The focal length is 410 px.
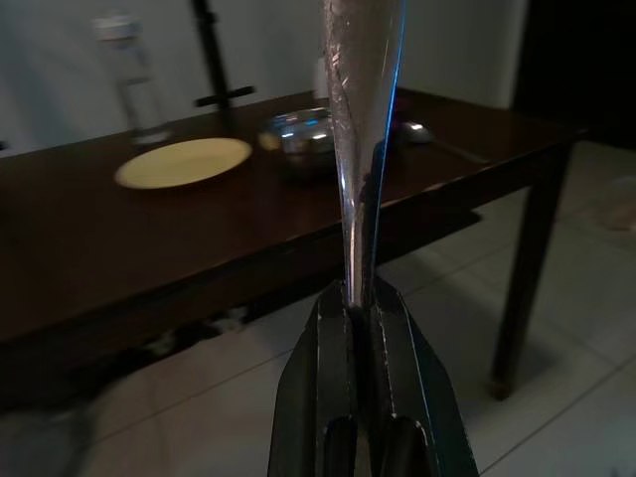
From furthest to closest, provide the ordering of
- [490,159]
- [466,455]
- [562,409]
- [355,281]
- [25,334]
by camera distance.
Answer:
[562,409] → [490,159] → [25,334] → [355,281] → [466,455]

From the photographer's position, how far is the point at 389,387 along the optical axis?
6.9 centimetres

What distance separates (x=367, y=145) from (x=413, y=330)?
4.0 centimetres

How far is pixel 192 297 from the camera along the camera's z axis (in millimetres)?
396

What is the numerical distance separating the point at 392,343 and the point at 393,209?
0.396 m

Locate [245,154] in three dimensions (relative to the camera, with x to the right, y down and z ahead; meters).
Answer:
(-0.126, -0.137, 0.660)

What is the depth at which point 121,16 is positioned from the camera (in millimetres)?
722

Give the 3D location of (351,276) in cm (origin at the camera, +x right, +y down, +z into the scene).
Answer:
(0.6, 0.8, 8.7)

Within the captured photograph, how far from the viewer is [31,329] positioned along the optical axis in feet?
1.154

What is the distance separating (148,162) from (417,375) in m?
0.704

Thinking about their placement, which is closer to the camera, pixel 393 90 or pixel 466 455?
pixel 466 455

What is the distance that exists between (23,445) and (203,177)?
77.7cm

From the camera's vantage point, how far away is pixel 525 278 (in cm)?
80.8

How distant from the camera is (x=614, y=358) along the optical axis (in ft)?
3.446

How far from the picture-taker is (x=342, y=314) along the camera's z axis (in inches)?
3.41

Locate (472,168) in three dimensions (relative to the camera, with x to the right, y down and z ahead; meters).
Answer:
(0.190, -0.090, 0.519)

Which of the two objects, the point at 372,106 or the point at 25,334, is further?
the point at 25,334

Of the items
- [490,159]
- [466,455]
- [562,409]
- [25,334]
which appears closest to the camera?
[466,455]

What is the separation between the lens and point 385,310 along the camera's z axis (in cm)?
8.5

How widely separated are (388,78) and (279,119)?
535 mm

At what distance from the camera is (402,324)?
3.24 inches

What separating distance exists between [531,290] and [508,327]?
0.114m

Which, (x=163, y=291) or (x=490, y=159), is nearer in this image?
(x=163, y=291)
